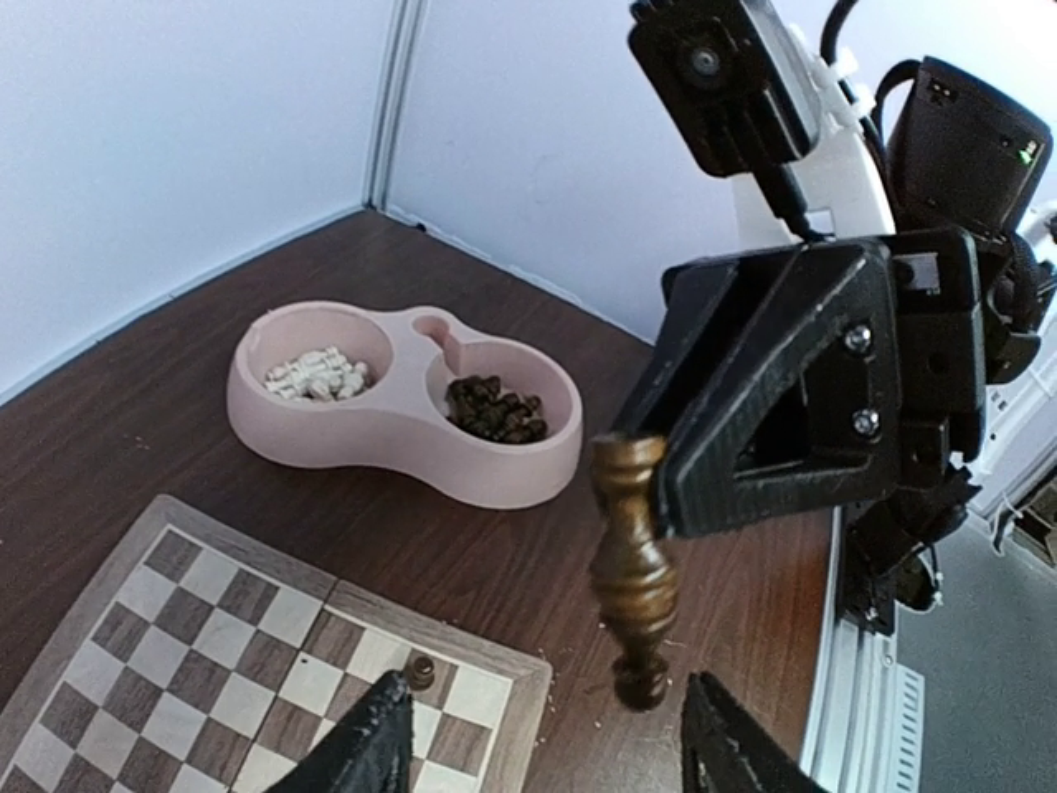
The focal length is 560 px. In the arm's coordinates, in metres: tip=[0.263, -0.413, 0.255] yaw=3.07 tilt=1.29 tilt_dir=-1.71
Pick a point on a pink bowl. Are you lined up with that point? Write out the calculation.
Pink bowl: pixel (393, 428)
Where the gripper would land if lowered straight down: below the picture
Offset right in the picture ~ -0.069 m
Offset up in the picture ~ 0.260 m
Picture right, in the arm's axes = (cos(yaw), sin(yaw)) = (cos(3.07), sin(3.07)) = (-0.997, 0.072)
Picture up, in the arm's axes = (-sin(yaw), cos(yaw)) = (-0.072, -0.997)
Move = offset right * picture right + offset up * picture up = -0.069 * (-0.997, 0.072) + 0.260 * (-0.072, -0.997) = (0.050, -0.264) m
Target = tip + move = (0.263, -0.413) + (0.050, -0.264) = (0.313, -0.677) m
Length of the move = sqrt(0.050**2 + (-0.264)**2) = 0.269 m
Lined up (within 0.02 m)? 0.269 >= 0.02, so no
